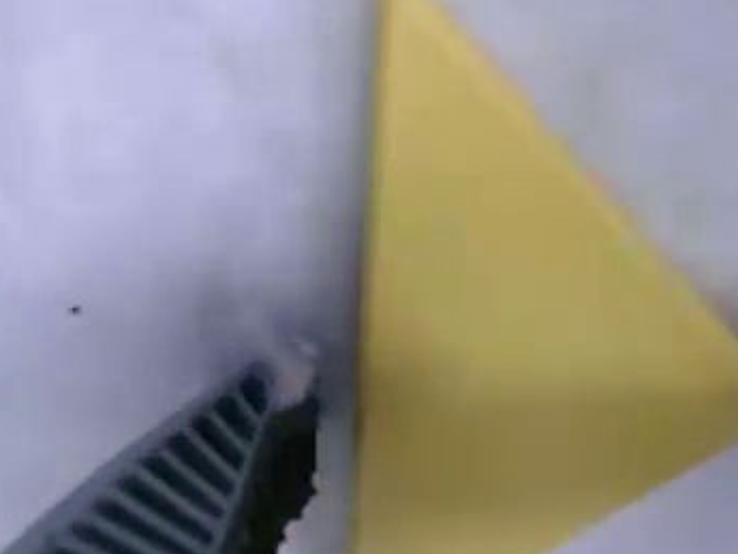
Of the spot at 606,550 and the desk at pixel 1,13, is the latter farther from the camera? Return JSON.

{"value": false}

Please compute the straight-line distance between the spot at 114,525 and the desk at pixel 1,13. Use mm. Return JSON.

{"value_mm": 52}

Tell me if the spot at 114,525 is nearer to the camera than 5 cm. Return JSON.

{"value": false}

